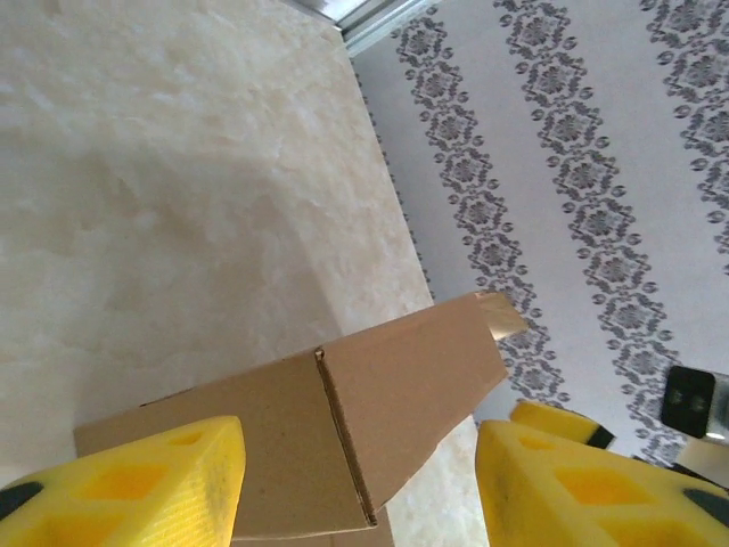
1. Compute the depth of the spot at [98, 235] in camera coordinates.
Its depth is about 0.238 m.
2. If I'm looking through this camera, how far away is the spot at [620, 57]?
Looks like 0.490 m.
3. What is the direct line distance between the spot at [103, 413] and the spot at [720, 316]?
Roughly 0.594 m in a straight line.
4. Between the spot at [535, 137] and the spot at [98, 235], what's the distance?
About 0.497 m.
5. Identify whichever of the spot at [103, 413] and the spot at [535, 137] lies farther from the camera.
The spot at [535, 137], by depth.
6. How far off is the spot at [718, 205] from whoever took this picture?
0.473 m, roughly.
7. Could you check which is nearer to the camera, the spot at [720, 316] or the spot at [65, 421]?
The spot at [65, 421], I think.
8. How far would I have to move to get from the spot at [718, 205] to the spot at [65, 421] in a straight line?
I get 0.602 m.
